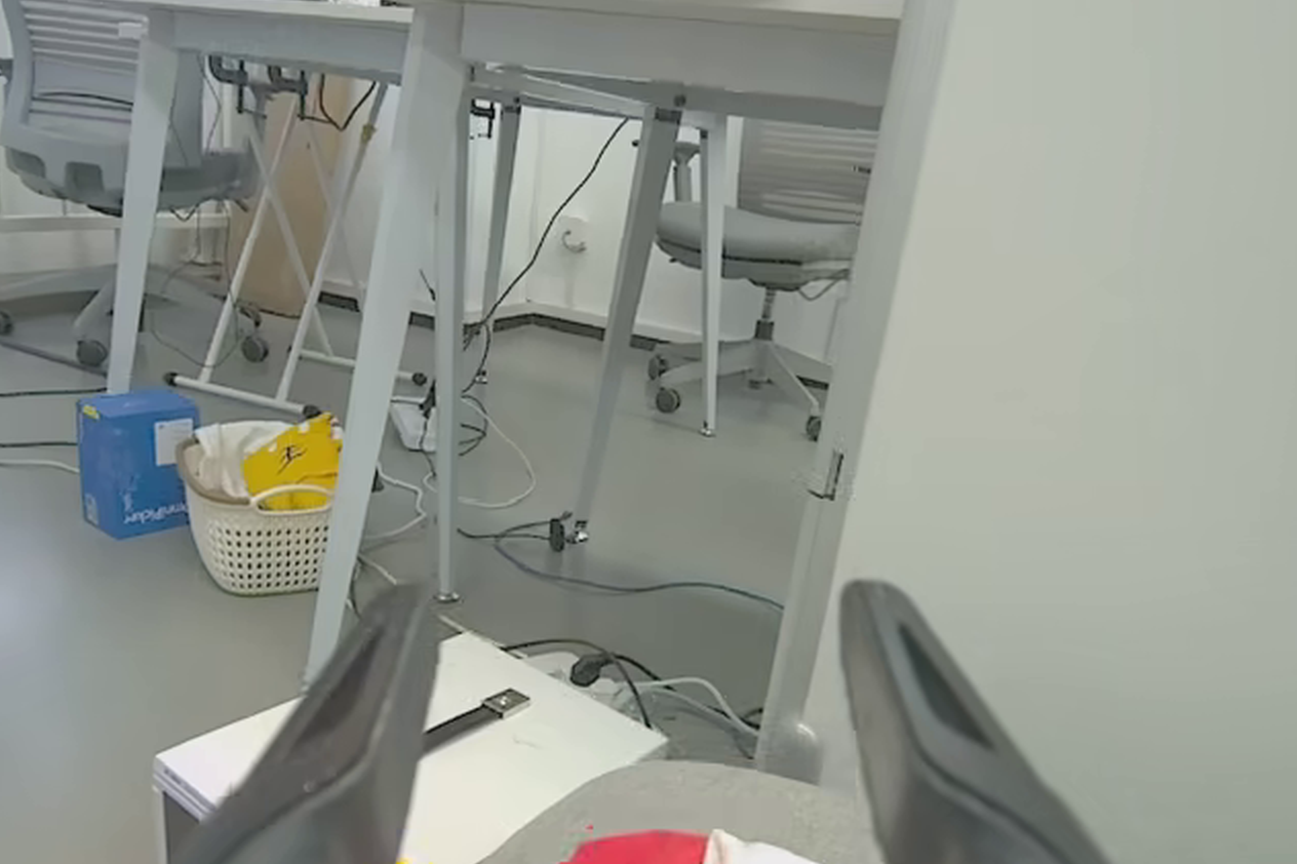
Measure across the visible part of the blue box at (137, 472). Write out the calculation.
Actual span ≈ 22.3 cm
Endpoints: (137, 390), (137, 536)
Apparent span = 536 − 390 = 146 px
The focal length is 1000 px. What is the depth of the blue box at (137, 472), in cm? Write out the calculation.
Depth = focal length × actual span / apparent span = 1000 × 22.3 / 146 = 152.7 cm
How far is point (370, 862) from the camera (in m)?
0.083
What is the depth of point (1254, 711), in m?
0.596
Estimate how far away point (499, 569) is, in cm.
159.3
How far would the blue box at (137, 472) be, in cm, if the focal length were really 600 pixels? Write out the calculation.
Depth = focal length × actual span / apparent span = 600 × 22.3 / 146 = 91.6 cm
